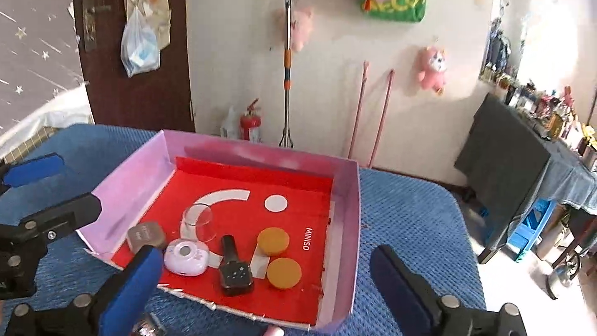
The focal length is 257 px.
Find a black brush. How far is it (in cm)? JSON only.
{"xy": [234, 266], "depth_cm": 26.3}
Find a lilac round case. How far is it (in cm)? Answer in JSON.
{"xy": [186, 257], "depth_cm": 26.4}
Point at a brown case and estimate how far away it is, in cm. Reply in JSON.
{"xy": [146, 236], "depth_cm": 28.7}
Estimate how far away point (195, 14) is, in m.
1.272
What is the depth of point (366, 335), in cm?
21.3
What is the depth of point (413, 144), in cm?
135.2
